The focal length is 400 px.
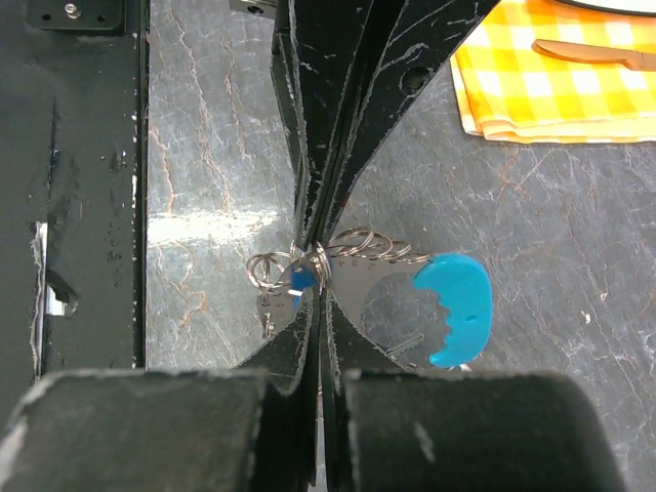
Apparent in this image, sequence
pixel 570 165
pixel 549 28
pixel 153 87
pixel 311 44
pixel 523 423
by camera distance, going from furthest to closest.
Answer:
pixel 549 28 > pixel 570 165 > pixel 153 87 > pixel 311 44 > pixel 523 423

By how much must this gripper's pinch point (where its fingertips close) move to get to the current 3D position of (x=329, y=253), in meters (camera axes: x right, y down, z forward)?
(0.003, -0.018, 0.016)

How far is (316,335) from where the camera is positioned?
10.5 centimetres

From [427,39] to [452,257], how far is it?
111 mm

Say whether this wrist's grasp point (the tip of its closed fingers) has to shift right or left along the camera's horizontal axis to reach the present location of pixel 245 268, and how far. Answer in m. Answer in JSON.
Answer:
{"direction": "left", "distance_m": 0.059}

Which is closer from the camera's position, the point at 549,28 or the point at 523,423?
the point at 523,423

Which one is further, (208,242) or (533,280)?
(533,280)

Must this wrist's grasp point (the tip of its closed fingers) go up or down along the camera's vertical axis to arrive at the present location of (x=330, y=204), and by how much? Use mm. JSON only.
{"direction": "up", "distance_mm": 36}

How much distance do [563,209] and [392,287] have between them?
172mm

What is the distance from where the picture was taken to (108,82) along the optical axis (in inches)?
12.49

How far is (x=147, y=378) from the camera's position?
0.113ft

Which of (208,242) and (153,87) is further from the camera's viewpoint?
(153,87)

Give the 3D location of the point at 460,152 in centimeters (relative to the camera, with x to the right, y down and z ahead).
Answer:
(11.7, -8.2, 34.7)

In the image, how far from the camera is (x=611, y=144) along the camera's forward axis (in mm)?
368

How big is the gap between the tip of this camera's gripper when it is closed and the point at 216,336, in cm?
16.7

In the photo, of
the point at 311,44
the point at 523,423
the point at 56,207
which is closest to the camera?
the point at 523,423

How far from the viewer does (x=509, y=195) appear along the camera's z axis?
344 mm

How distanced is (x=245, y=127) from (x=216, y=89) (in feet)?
0.136

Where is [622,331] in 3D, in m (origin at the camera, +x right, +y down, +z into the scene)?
(0.248, 0.070, 0.331)

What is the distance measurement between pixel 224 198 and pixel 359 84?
0.708ft

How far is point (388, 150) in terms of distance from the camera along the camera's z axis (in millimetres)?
338

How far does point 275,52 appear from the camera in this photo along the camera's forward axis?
0.155m

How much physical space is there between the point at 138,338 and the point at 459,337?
217 millimetres

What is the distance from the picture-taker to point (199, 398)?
1.31 inches

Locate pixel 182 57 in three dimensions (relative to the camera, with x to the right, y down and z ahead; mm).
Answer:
(-120, -158, 333)

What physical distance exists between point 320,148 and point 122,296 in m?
0.226

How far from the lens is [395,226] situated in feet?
1.065
